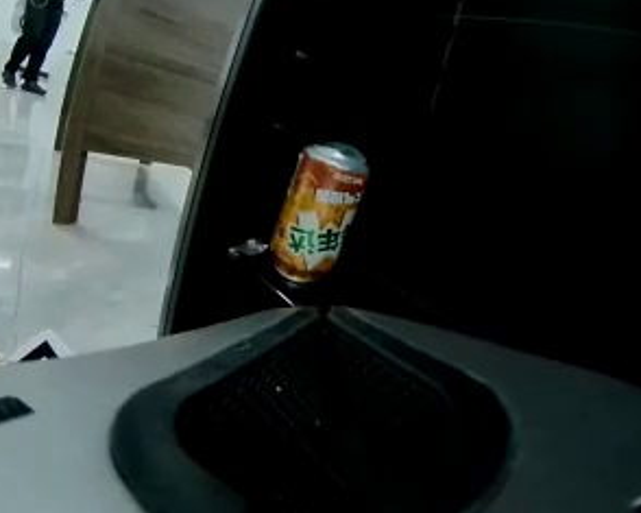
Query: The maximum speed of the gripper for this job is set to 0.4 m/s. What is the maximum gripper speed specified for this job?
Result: 0.4 m/s
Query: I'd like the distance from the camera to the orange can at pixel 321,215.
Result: 261 millimeters
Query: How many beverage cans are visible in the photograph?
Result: One can
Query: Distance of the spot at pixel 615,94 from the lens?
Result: 253 millimeters
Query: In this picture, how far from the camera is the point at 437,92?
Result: 395 millimeters
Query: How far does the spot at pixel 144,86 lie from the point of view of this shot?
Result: 689 millimeters
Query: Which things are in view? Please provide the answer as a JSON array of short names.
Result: ["can", "dark surface", "gripper", "wooden furniture", "pale floor", "person"]
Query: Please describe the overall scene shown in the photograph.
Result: A brightly coloured can with printed lettering is on a very dark surface, just beyond the dark and grey parts of a gripper. To the left, beyond the edge of the dark surface, there is a wooden piece of furniture on a pale, shiny floor. Part of a person in dark trousers and dark shoes is visible in the background.
